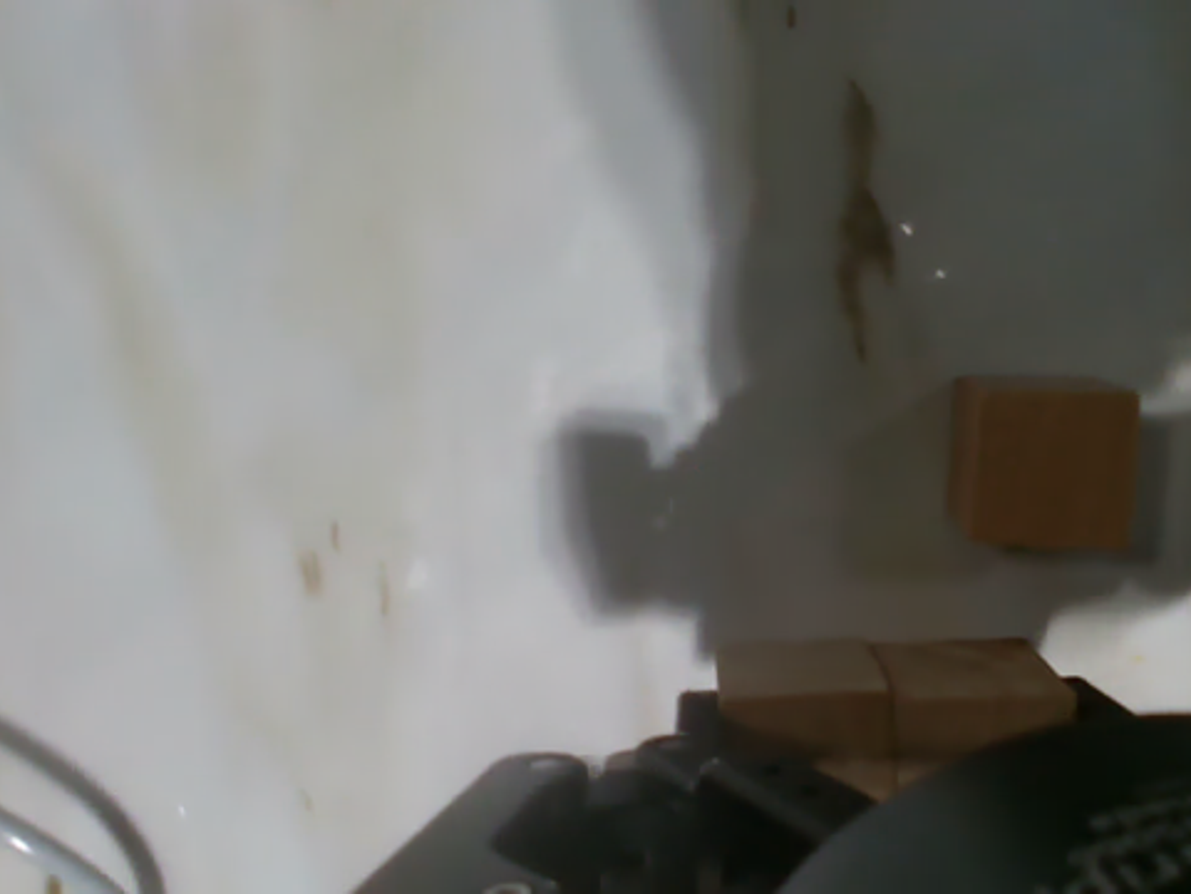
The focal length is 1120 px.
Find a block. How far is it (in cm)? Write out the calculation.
Pixel: (1043, 485)
Endpoints: (1043, 378), (1043, 550)
Size in the image = 550 − 378 = 172 px
Real size ≈ 3.3 cm
Distance from the camera = focal length × real size / size in the image = 1120 × 3.3 / 172 = 21.5 cm
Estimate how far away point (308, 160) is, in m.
0.241
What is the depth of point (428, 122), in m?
0.239
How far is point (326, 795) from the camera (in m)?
0.264
